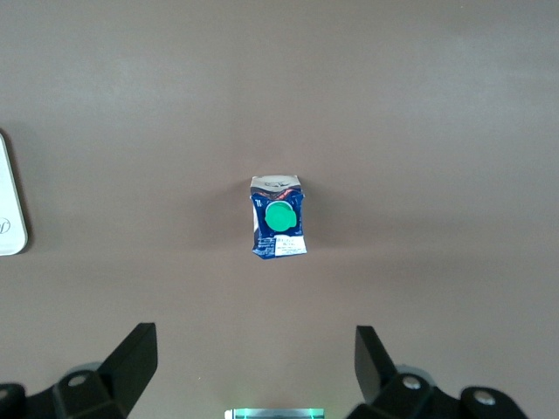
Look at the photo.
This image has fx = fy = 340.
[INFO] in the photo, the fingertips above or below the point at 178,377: above
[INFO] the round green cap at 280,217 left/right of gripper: right
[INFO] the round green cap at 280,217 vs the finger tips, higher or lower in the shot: higher
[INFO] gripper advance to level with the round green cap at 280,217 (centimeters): 22
